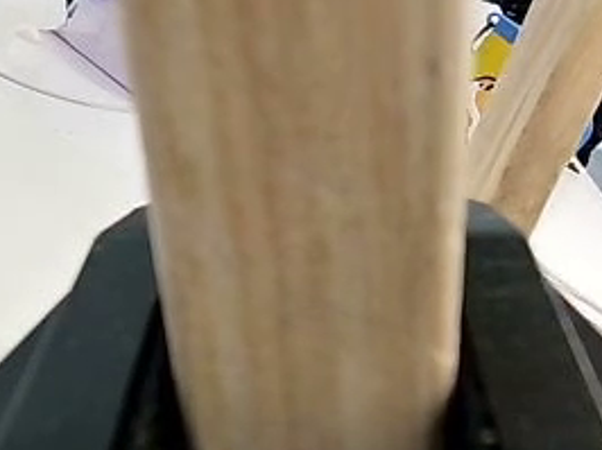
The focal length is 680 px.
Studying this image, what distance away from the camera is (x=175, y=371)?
63 millimetres

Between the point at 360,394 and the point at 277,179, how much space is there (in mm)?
21

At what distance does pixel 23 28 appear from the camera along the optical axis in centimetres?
48.9

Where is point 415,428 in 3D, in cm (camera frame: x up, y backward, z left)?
(-1.8, -6.2, -1.0)

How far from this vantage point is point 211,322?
0.195 ft

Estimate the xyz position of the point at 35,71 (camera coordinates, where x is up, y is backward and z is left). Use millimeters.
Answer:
(110, -482, 190)

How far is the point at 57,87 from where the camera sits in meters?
0.48

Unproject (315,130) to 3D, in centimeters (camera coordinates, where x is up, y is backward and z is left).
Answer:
(0.8, -5.4, -0.1)

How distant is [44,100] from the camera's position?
459mm

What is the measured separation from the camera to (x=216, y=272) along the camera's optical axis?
0.189ft

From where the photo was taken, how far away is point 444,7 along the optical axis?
5.1 centimetres

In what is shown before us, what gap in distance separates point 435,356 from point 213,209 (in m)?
0.02

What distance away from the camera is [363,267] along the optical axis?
5.7 cm

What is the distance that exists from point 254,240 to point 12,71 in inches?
18.31

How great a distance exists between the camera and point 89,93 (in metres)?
0.50

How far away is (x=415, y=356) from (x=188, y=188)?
0.079 feet

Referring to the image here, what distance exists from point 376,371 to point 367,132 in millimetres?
21
